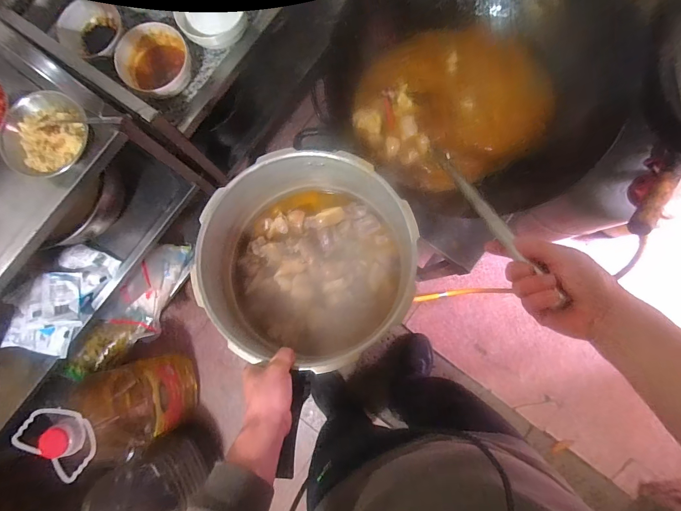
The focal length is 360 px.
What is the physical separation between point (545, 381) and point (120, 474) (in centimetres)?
138.4

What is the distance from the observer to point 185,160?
808mm

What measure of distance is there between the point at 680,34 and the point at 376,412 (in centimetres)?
120.2

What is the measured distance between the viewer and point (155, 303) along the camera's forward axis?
1160 millimetres

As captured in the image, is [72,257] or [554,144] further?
[72,257]

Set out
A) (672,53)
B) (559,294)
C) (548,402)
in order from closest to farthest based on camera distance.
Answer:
(559,294), (672,53), (548,402)

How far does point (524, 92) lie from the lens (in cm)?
66.0

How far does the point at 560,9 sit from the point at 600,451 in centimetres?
143.1

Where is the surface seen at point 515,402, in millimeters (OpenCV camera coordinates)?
(632, 529, 1286)

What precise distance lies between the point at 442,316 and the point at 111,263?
1.07m

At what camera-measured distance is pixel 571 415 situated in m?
1.29

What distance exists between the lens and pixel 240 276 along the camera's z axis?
2.298 ft

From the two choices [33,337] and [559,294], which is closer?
[559,294]

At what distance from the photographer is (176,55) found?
0.76 metres

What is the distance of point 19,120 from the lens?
61.2 centimetres

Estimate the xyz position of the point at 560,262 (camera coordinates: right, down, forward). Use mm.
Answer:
(239, 7, 388)

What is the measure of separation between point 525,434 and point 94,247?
58.54 inches

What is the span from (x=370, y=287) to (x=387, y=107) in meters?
0.33

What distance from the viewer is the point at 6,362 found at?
0.90 m

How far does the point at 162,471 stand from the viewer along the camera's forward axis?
38.77 inches

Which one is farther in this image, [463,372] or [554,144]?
[463,372]

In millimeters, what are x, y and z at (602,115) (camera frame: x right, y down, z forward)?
(440, -235, 598)

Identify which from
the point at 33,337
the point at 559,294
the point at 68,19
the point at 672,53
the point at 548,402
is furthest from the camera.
the point at 548,402
